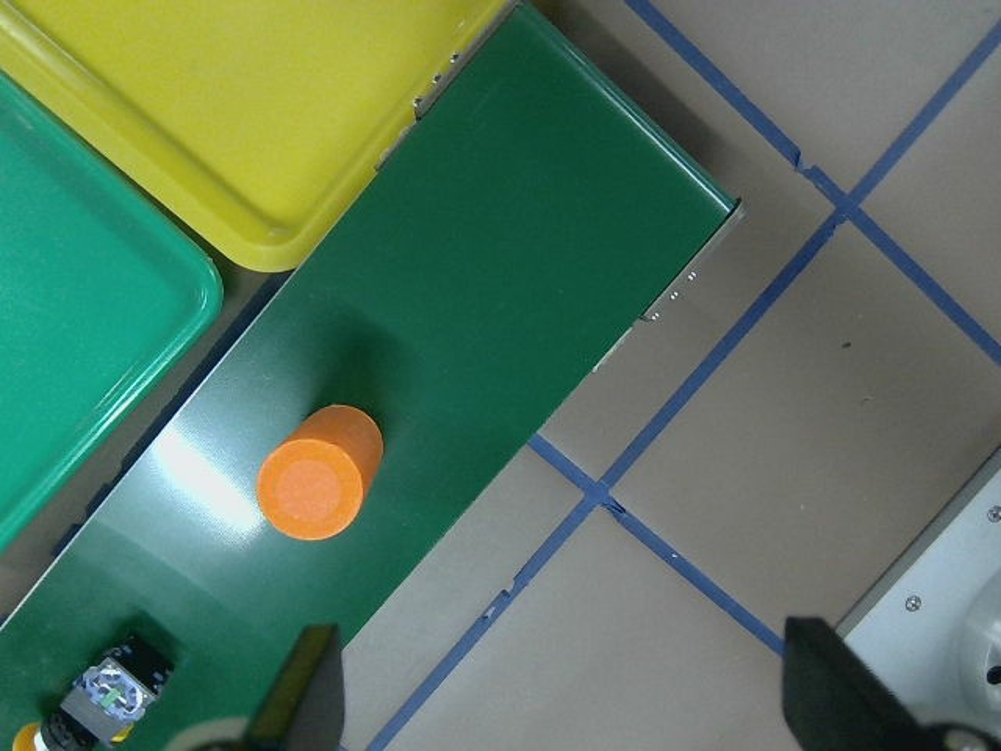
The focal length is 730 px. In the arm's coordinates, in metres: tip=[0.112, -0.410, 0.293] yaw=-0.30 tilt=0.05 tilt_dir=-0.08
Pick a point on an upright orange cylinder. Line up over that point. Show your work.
Upright orange cylinder: pixel (318, 473)
Spot straight below the gripper: (507, 448)
Gap right in the picture: about -0.086 m
Gap up in the picture: about 0.004 m
Picture right, in the arm's axes = (cos(yaw), sin(yaw)) = (cos(-0.30), sin(-0.30)) = (0.955, -0.296)
Picture up, in the arm's axes = (-sin(yaw), cos(yaw)) = (0.296, 0.955)
Move = gap right * picture right + gap up * picture up = -0.086 * (0.955, -0.296) + 0.004 * (0.296, 0.955) = (-0.081, 0.029) m
New position = tip + move = (0.112, -0.410) + (-0.081, 0.029) = (0.031, -0.381) m
Distance to move = sqrt((-0.081)^2 + 0.029^2) = 0.086 m
Lined up before moving (within 0.02 m)? 0.086 >= 0.02, so no
